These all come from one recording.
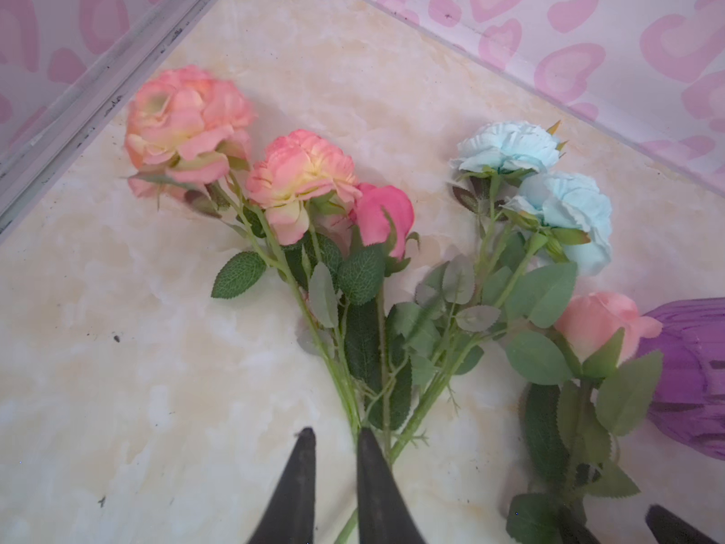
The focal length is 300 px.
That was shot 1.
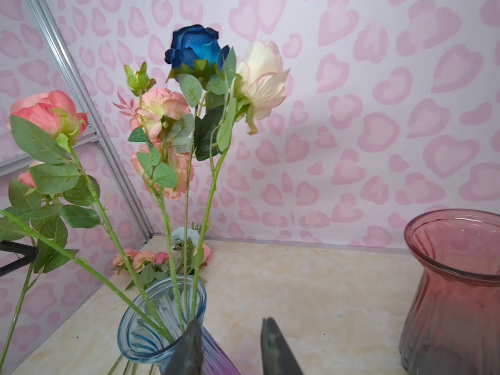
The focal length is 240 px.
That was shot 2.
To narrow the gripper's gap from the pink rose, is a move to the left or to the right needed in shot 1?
right
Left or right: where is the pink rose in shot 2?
left
